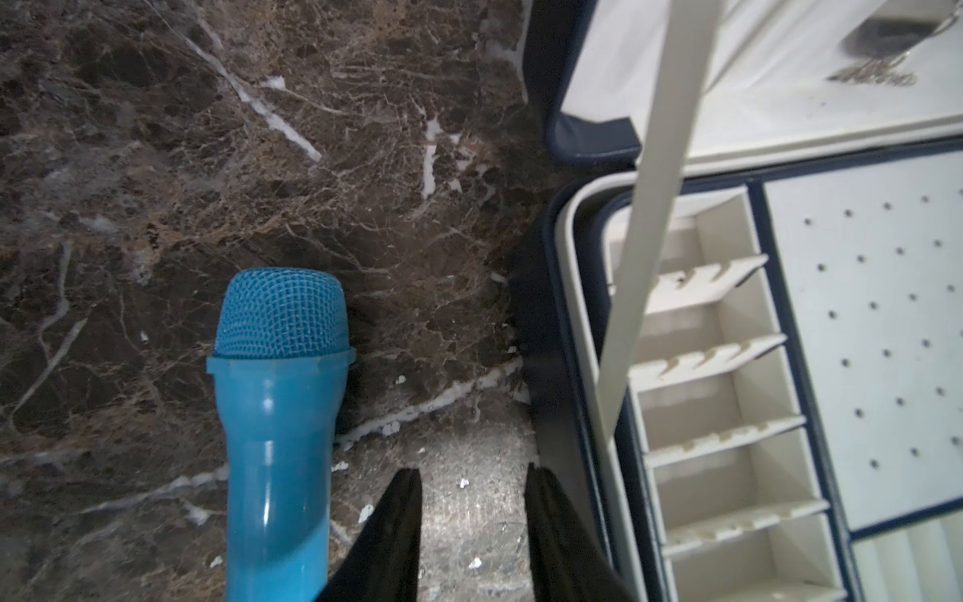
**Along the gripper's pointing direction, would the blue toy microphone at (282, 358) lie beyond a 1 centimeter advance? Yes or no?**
yes

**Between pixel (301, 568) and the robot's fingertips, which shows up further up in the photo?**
the robot's fingertips

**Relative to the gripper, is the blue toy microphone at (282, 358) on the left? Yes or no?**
yes

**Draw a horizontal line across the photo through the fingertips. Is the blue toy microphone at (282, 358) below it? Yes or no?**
no

